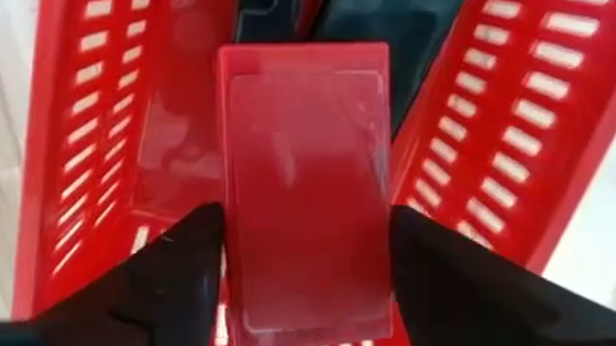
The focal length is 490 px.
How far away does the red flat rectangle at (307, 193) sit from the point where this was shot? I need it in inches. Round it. 4 inches
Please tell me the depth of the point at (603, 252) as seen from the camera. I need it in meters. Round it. 0.20 meters
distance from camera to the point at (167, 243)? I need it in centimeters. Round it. 8 centimeters
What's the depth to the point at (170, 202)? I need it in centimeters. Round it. 16 centimeters
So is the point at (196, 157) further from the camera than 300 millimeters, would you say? no
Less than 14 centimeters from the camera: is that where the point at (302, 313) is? yes
